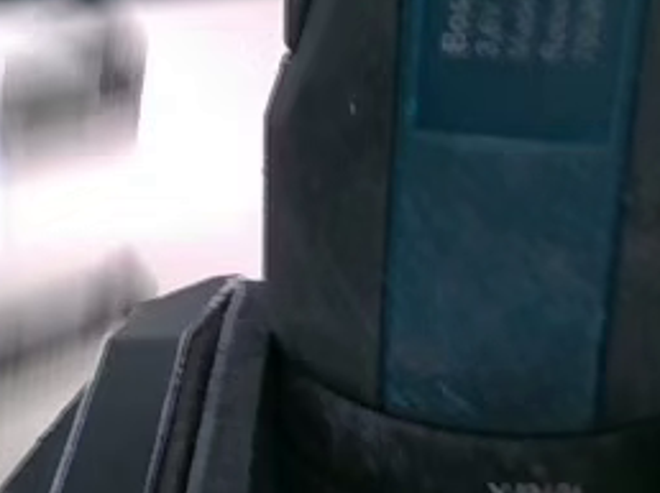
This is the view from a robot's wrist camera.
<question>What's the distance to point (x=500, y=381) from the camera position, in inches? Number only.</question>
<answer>3</answer>
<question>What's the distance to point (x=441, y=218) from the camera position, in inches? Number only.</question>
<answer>3</answer>
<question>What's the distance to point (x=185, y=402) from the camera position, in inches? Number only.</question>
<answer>3</answer>
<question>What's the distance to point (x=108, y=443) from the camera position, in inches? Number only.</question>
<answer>3</answer>
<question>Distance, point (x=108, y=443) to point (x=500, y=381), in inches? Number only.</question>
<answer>1</answer>
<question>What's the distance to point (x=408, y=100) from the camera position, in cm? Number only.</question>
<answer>7</answer>
